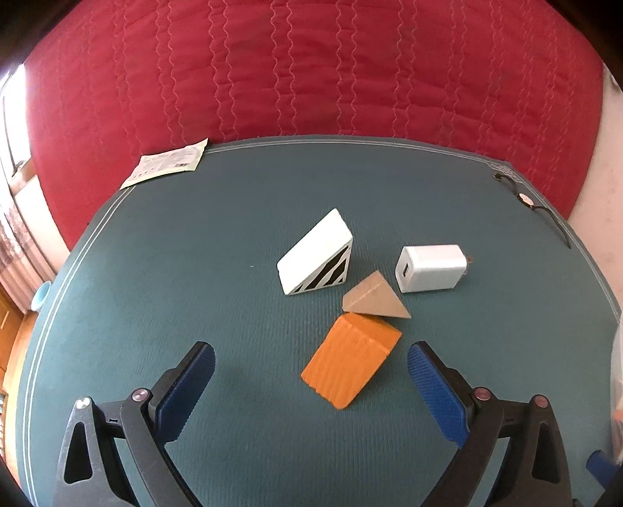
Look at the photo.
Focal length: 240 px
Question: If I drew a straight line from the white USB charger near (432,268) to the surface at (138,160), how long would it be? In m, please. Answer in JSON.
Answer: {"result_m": 0.509}

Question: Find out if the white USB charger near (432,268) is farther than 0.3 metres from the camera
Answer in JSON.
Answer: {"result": false}

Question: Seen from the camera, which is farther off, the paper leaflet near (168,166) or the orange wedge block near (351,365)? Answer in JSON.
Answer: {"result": "paper leaflet"}

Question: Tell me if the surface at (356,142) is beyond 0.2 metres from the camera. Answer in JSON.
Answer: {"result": true}

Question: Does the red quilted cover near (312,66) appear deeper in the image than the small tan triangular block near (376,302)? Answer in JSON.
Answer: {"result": true}

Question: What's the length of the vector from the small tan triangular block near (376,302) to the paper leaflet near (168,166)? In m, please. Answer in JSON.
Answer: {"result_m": 0.357}

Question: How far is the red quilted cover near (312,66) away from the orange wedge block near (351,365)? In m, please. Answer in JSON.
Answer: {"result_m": 0.402}

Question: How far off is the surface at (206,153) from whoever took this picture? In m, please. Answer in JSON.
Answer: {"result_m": 0.327}

